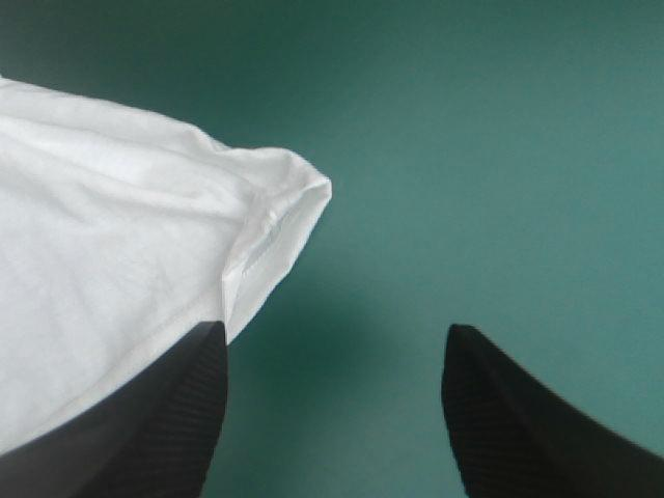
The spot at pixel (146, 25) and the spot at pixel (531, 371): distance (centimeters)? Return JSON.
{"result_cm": 22.5}
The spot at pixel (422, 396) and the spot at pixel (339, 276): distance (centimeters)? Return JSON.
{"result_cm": 6.1}
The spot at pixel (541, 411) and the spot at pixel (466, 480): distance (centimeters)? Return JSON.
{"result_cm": 3.3}
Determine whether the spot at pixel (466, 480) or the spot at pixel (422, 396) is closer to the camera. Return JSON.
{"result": "spot at pixel (466, 480)"}
